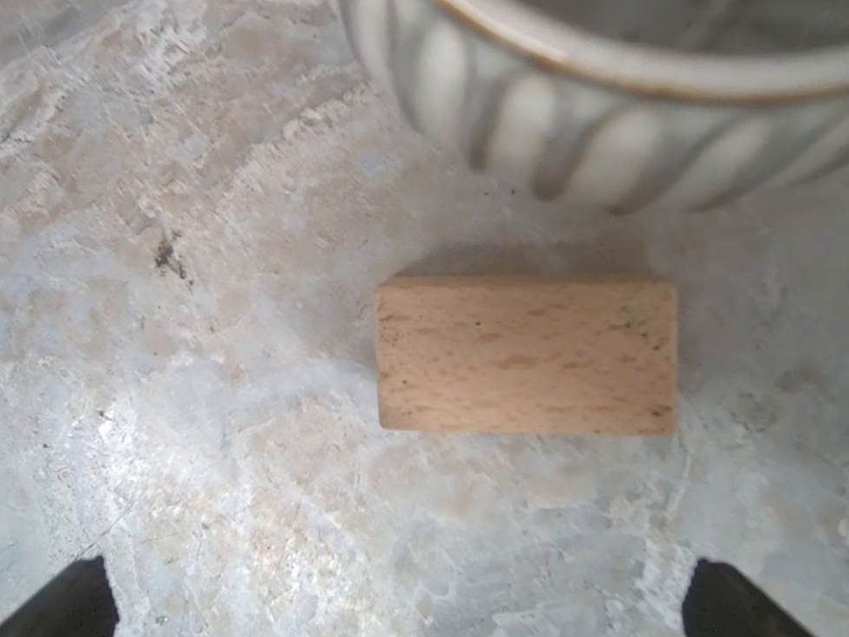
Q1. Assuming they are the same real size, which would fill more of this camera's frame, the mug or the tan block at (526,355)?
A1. the mug

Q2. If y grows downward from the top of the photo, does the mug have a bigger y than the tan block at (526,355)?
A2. no

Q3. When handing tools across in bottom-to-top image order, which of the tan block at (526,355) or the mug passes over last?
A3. the mug

